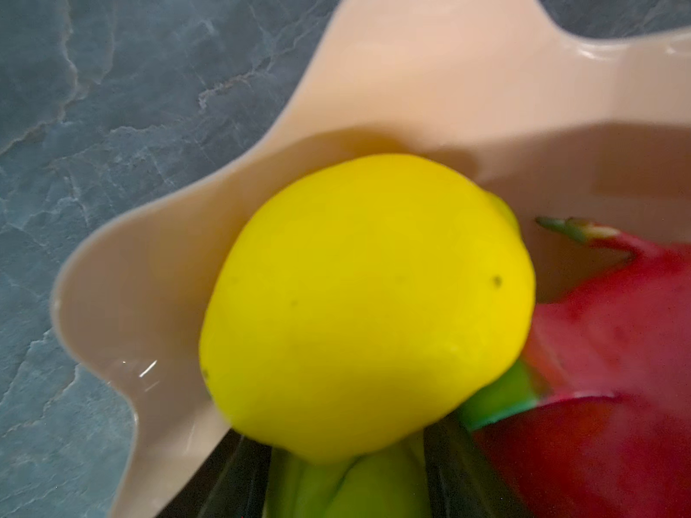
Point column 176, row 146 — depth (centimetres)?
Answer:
12.3 centimetres
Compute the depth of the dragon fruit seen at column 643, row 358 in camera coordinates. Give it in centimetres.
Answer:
7.0 centimetres
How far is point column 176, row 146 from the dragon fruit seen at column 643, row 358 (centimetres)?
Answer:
16.7 centimetres
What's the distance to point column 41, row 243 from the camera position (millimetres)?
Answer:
130 millimetres
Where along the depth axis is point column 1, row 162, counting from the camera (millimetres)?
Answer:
122 millimetres
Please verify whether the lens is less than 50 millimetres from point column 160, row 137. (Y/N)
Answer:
N
